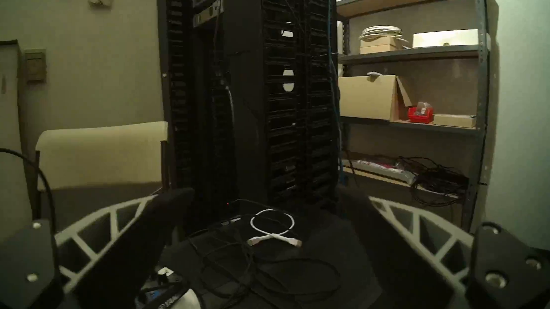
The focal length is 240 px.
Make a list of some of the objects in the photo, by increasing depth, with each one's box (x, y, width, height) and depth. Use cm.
- beige chair: [34, 122, 135, 109]; 77.3 cm
- cardboard box: [413, 29, 66, 19]; 96.9 cm
- grey metal shelf: [341, 116, 138, 20]; 98.7 cm
- cardboard box: [433, 114, 43, 14]; 102.0 cm
- grey metal shelf: [338, 45, 141, 20]; 102.9 cm
- red plastic object: [408, 107, 25, 17]; 117.9 cm
- cardboard box: [339, 75, 74, 46]; 129.4 cm
- cardboard box: [360, 36, 41, 13]; 130.0 cm
- white cable coil: [359, 25, 43, 16]; 137.4 cm

